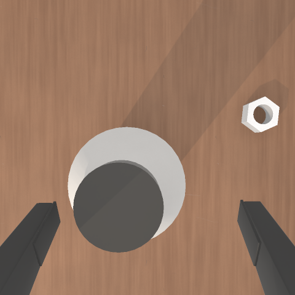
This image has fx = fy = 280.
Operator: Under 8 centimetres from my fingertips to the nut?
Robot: No
